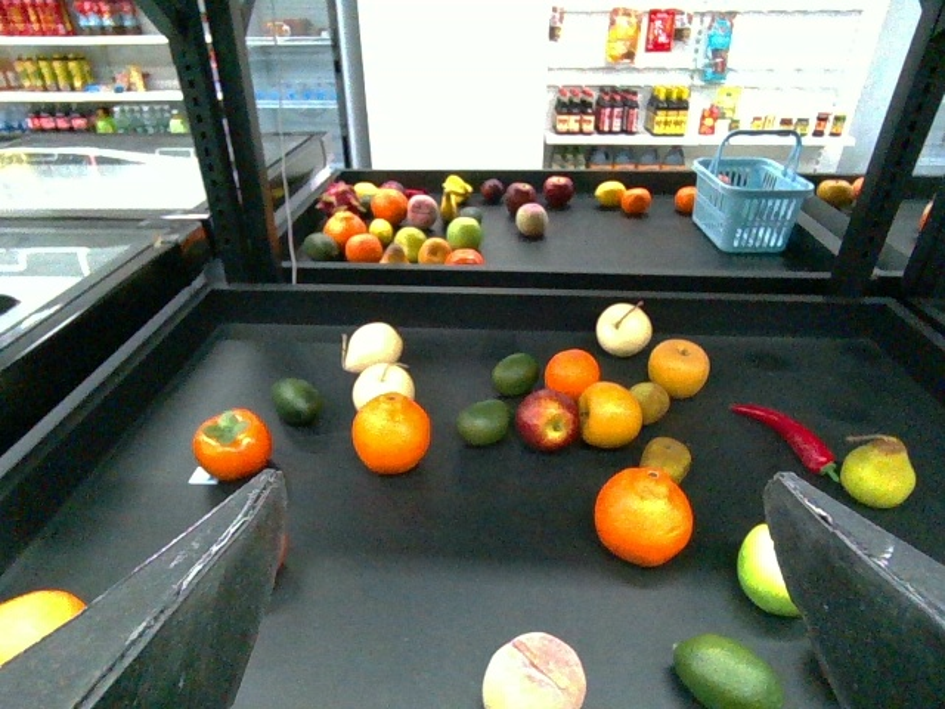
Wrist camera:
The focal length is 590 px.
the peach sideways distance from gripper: 1.6 inches right
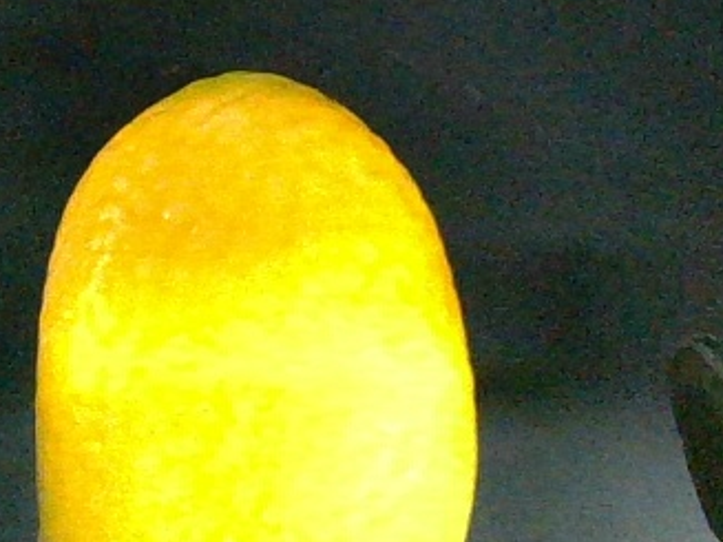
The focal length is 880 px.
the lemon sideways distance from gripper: 0.2 inches left
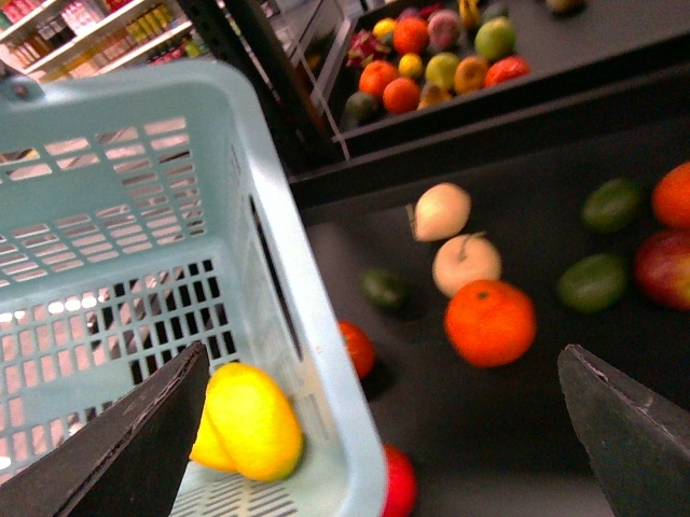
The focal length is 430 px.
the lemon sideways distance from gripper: 2.9 inches left
